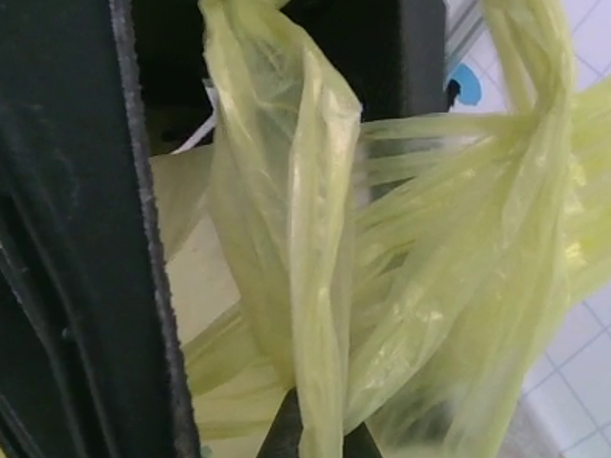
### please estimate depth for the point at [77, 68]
5.9 centimeters.

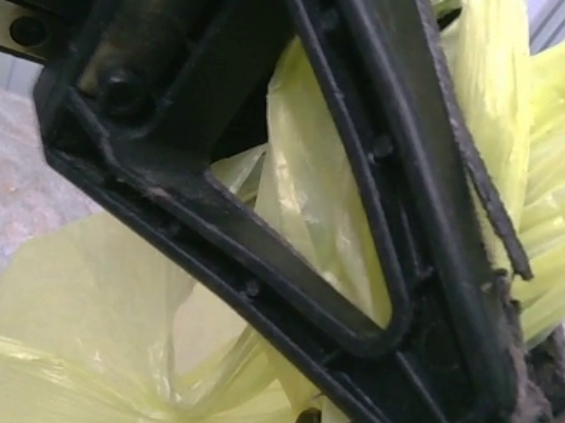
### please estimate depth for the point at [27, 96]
64.6 centimeters.

